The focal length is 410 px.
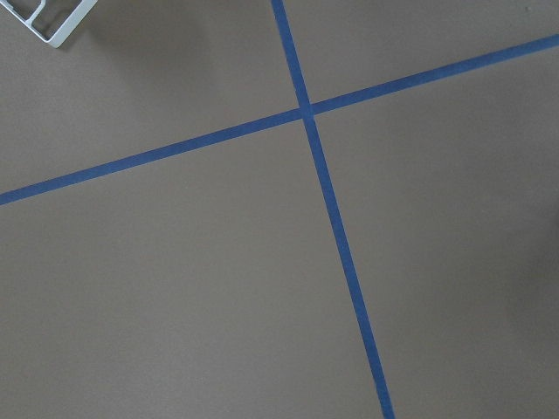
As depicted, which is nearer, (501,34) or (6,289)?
(501,34)

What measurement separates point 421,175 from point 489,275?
10.7 centimetres

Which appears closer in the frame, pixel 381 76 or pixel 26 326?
pixel 381 76

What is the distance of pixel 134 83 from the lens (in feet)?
1.211

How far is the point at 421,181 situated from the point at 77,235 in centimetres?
31.8

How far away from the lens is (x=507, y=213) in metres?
0.355

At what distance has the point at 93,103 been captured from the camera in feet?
1.221

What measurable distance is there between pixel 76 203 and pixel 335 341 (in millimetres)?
271

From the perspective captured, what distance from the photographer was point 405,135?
1.171 feet

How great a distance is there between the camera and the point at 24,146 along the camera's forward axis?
0.378 meters

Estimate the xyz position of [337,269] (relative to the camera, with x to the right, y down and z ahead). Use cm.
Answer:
(5.2, 5.2, 36.6)

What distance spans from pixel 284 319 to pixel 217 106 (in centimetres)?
20.2

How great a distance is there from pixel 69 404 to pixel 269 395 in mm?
193

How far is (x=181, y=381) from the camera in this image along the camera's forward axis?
379 mm

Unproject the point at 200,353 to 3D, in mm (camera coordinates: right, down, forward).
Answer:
(-74, 131, 377)

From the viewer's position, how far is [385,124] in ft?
1.173

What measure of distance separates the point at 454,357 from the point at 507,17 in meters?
0.301

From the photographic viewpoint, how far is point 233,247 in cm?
37.0

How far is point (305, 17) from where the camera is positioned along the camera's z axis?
357 mm

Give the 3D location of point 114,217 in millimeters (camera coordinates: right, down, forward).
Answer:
(-153, 5, 376)
